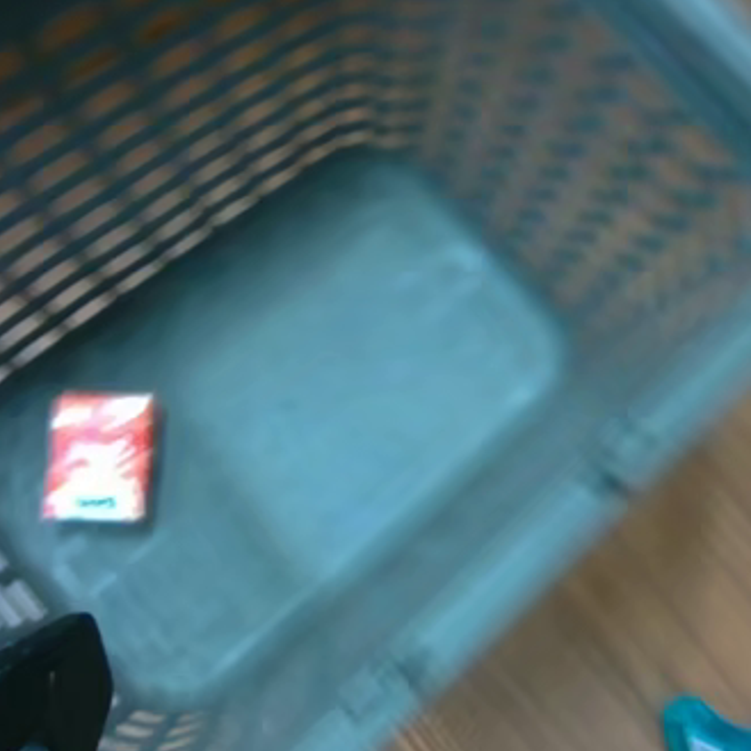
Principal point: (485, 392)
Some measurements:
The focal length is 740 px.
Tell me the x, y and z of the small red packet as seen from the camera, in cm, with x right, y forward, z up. (-22.3, 42.6, -4.7)
